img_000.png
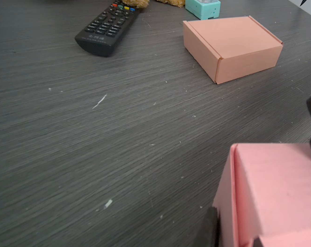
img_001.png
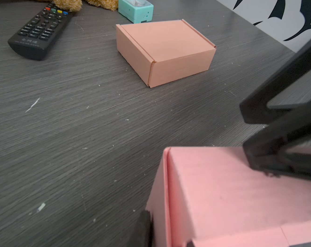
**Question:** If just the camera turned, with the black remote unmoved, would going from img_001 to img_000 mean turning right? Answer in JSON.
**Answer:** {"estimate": "no"}

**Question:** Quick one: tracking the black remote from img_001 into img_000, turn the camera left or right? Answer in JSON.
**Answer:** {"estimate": "right"}

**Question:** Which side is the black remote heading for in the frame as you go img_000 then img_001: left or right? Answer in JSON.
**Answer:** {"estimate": "left"}

